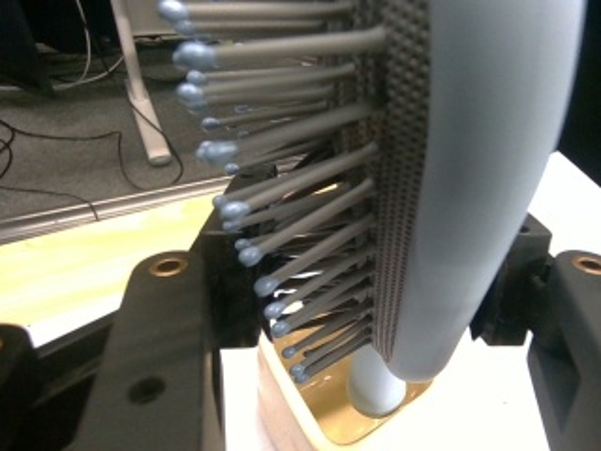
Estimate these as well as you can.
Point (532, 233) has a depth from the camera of 8.1 cm.
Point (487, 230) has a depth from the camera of 5.9 cm.
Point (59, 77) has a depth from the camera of 160.6 cm.
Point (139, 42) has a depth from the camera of 175.4 cm.
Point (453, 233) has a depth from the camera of 6.1 cm.
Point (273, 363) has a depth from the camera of 20.2 cm.
